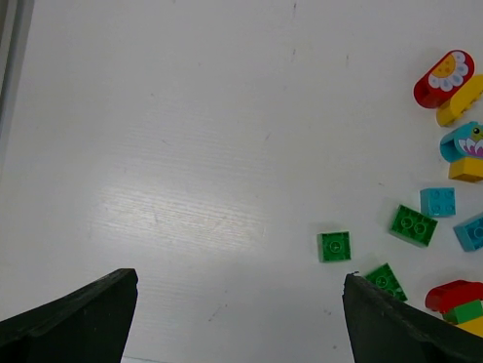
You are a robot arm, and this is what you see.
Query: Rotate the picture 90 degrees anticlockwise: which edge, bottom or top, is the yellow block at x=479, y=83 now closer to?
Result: top
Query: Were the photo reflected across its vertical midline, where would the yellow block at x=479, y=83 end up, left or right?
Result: left
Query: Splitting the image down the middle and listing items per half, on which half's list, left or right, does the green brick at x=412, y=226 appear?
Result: right
